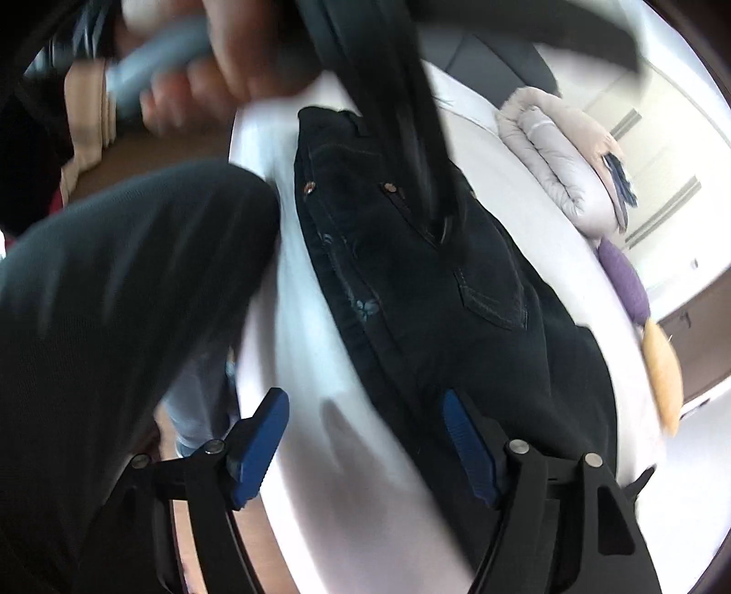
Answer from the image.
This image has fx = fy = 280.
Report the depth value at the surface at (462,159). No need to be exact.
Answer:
About 21 inches.
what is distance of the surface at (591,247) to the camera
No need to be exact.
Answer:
About 38 inches.
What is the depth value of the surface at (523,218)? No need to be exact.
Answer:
About 21 inches.
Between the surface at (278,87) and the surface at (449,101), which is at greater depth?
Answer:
The surface at (449,101).
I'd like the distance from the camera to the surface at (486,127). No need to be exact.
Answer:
About 43 inches.
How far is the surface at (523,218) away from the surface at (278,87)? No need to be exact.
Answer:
About 24 inches.
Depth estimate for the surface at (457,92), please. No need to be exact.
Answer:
About 40 inches.
